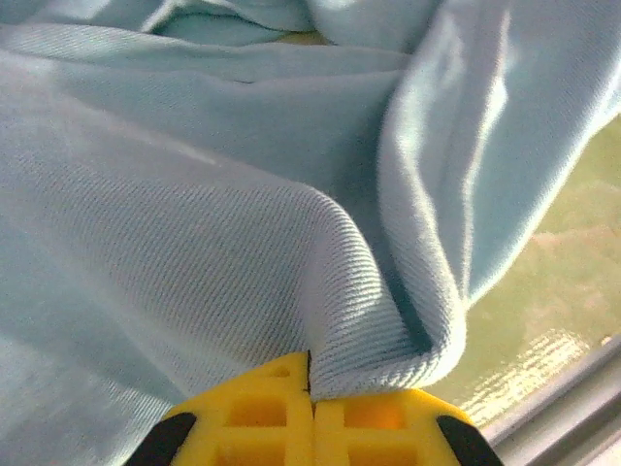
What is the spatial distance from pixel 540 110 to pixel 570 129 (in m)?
0.01

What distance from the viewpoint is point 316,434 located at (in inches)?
2.31

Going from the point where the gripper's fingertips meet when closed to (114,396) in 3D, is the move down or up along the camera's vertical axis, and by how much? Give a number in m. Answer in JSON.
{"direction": "down", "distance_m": 0.034}

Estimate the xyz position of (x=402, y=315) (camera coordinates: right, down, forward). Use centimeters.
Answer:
(2.0, 1.8, 8.4)

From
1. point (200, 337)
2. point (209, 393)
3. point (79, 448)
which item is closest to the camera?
point (209, 393)

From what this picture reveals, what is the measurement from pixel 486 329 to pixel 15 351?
0.663ft

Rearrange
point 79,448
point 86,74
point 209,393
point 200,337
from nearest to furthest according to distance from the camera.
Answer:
point 209,393 < point 200,337 < point 79,448 < point 86,74

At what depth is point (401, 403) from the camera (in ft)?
0.22

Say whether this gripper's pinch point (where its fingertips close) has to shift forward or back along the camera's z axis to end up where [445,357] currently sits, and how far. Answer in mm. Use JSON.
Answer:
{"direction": "back", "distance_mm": 20}

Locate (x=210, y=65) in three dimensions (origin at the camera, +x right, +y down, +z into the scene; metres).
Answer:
(-0.052, -0.087, 0.198)

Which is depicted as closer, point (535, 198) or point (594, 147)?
point (535, 198)

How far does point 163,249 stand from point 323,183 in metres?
0.08

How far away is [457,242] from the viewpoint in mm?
139

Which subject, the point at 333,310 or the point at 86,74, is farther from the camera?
the point at 86,74

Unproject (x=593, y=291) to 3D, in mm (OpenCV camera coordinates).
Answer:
(137, 29, 183)

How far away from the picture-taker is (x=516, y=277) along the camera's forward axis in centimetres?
18.6

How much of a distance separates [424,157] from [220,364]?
10.5 centimetres

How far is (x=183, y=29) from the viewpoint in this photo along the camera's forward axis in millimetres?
211

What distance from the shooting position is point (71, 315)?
0.501ft

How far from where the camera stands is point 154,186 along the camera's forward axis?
4.86 inches

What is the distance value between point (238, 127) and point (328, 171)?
0.154ft

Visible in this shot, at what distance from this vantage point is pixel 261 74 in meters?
0.19

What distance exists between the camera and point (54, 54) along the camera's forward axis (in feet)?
0.60

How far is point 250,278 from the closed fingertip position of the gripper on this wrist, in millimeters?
29

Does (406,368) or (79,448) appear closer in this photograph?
(406,368)

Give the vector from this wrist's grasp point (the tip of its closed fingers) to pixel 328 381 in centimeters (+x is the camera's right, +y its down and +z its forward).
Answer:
(0.2, -0.1, -2.2)

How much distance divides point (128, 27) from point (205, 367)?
0.18 m
